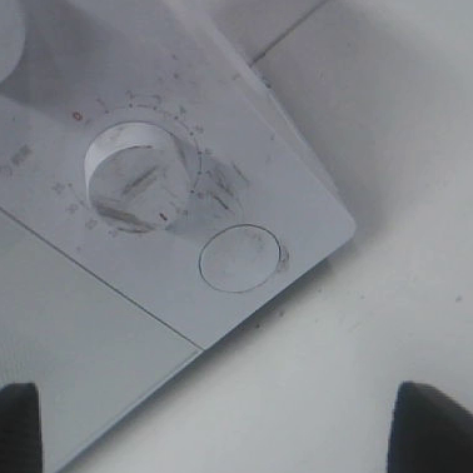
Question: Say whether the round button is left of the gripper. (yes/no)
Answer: No

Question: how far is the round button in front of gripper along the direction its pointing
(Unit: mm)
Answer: About 146 millimetres, forward only.

